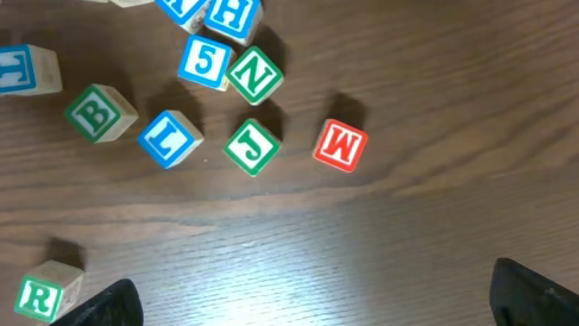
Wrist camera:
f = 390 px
Estimate the camera's range to the spot at pixel (x=499, y=149).
Answer: approximately 0.298 m
Say whether the spot at pixel (x=257, y=62) sits closer to the lens than the spot at pixel (x=325, y=220) does. (yes/no)
Answer: yes
Range to the spot at pixel (x=102, y=69)?
Answer: approximately 0.296 m
Tell me the distance from the camera to the spot at pixel (x=572, y=163).
Answer: approximately 0.298 m
